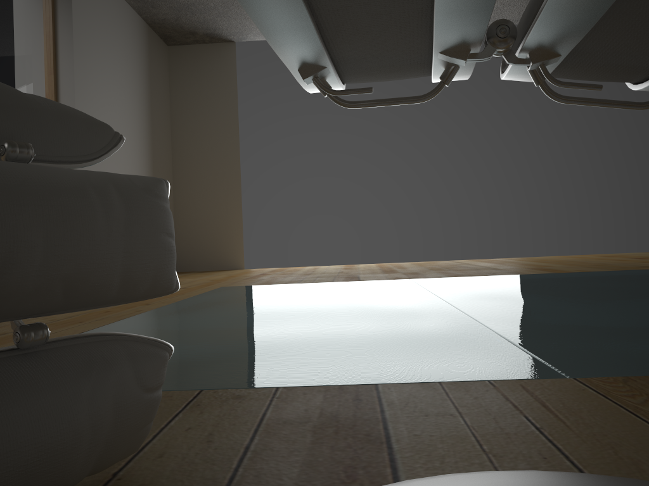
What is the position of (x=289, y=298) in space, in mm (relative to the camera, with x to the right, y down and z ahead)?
(-150, 308, 2396)

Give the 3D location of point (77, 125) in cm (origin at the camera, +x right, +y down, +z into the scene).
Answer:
(-25, -10, 57)

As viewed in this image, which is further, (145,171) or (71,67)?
(145,171)

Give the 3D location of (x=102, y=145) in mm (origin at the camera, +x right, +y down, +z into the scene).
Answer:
(-235, -85, 595)

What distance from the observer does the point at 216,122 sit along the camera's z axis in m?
6.03

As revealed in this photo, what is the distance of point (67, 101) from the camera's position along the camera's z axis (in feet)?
12.9

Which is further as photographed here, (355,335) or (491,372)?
(355,335)

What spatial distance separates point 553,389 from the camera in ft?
2.64

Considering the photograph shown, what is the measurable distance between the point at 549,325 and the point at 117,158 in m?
4.03

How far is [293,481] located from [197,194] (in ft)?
18.6

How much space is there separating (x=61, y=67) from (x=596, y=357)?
158 inches

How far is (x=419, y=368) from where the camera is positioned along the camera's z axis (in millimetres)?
973

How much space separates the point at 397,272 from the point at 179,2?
3115 millimetres

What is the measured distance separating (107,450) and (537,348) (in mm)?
857

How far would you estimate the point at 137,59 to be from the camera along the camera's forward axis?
203 inches

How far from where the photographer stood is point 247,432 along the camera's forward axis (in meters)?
0.68

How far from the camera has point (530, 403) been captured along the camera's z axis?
743 millimetres

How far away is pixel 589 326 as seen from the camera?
1337 millimetres

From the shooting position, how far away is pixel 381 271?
14.2 ft

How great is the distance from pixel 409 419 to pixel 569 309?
1141 millimetres

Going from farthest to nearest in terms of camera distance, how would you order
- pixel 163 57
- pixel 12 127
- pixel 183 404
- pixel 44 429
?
pixel 163 57 → pixel 183 404 → pixel 12 127 → pixel 44 429

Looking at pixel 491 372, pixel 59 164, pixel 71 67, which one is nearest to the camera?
pixel 59 164

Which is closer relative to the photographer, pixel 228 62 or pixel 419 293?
pixel 419 293
